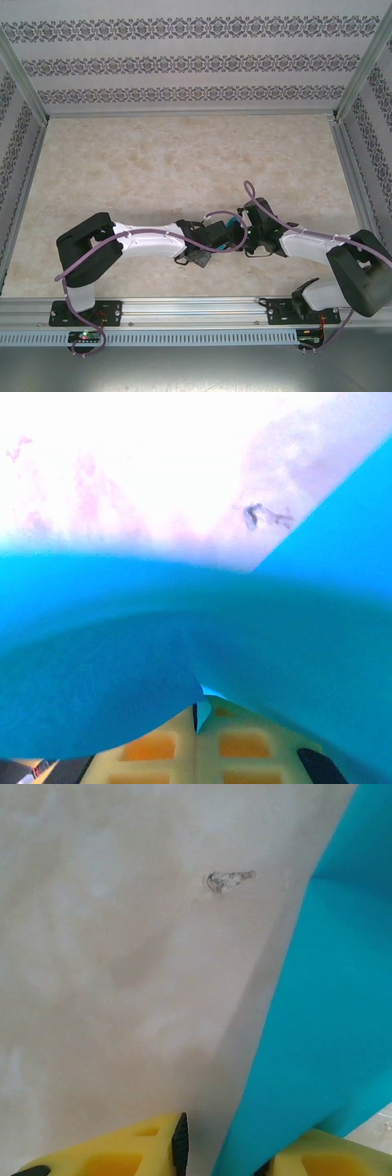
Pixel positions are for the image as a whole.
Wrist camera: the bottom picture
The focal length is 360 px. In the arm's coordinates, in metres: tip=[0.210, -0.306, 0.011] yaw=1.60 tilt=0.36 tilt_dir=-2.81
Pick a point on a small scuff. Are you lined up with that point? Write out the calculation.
Small scuff: at (229, 878)
Where the gripper would land: (222, 1129)
Gap right in the picture ~ 0.001 m
Gap up in the picture ~ 0.065 m
Picture right, in the arm's axes = (cos(yaw), sin(yaw)) = (cos(1.60), sin(1.60)) = (-0.029, 1.000)
Picture up, in the arm's axes = (-sin(yaw), cos(yaw)) = (-1.000, -0.029)
Move = gap right * picture right + gap up * picture up = 0.001 * (-0.029, 1.000) + 0.065 * (-1.000, -0.029) = (-0.065, -0.001) m
Target = tip + move = (0.210, -0.306) + (-0.065, -0.001) = (0.145, -0.307) m
Length of the move = sqrt((-0.065)**2 + (-0.001)**2) = 0.065 m
Lined up (within 0.02 m)? 0.065 >= 0.02, so no
